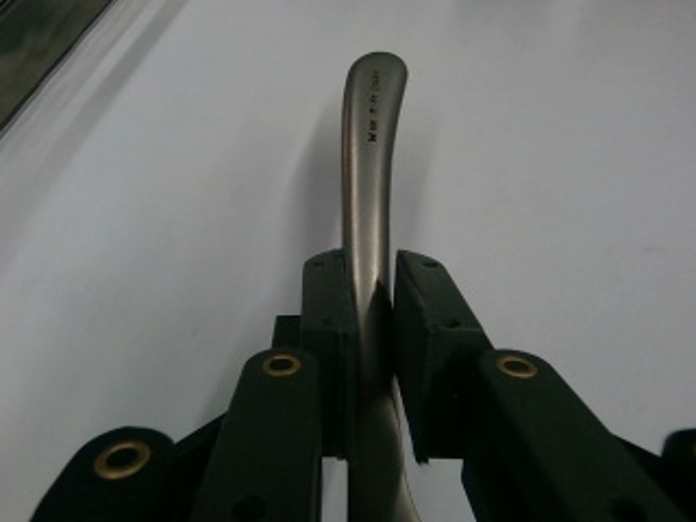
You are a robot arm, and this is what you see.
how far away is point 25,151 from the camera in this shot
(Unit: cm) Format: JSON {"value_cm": 16.6}
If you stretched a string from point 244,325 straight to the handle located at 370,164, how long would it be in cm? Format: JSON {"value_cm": 6.4}
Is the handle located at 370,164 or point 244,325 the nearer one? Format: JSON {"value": "handle located at 370,164"}
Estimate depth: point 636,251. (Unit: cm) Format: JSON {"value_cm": 16.2}
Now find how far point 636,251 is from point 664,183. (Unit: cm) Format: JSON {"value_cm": 3.4}
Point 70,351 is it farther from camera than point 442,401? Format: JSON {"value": true}
